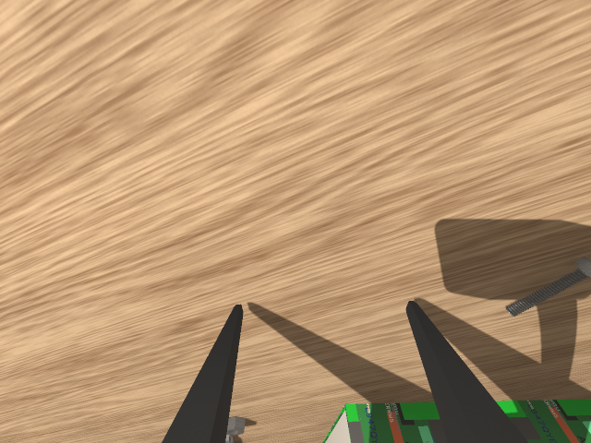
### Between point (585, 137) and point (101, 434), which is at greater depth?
point (101, 434)

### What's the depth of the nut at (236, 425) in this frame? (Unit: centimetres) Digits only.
21.2

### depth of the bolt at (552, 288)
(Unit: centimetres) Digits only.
11.3

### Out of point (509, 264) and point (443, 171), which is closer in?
point (443, 171)

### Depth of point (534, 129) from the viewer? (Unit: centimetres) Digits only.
7.4

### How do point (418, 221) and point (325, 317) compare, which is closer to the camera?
point (418, 221)

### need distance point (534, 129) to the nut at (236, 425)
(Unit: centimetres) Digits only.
26.0

